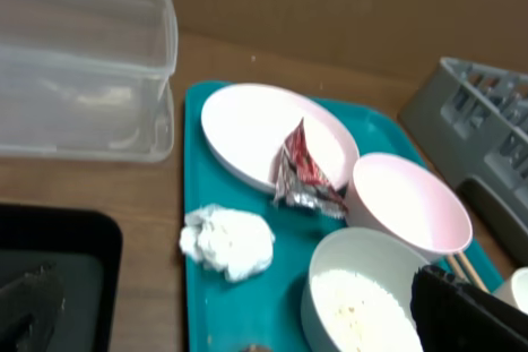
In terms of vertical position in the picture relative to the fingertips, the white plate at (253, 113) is further up.
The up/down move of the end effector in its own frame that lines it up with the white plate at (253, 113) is 0.09 m down.
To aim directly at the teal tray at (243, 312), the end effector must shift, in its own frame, down.
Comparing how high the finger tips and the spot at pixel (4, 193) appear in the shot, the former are lower.
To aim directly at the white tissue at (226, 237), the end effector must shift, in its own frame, down.
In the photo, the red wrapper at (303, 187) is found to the right of the gripper.
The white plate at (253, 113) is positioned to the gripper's right.
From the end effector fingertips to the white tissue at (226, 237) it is 0.18 m.
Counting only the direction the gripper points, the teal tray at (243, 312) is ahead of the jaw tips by 0.12 m.
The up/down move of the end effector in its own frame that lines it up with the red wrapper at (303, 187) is 0.10 m down.
